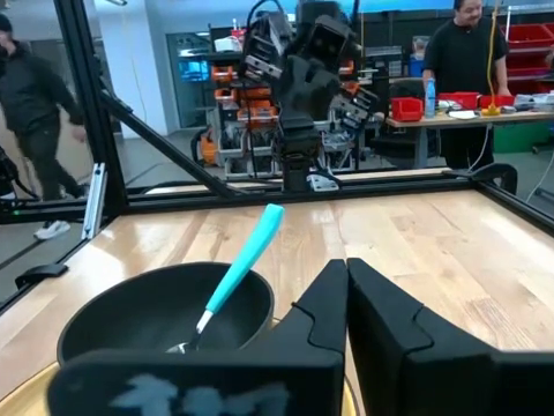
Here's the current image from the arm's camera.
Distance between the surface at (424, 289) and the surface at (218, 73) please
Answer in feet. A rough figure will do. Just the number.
8
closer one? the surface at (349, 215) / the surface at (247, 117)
surface at (349, 215)
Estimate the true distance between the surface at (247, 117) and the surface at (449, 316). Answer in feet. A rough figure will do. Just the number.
7
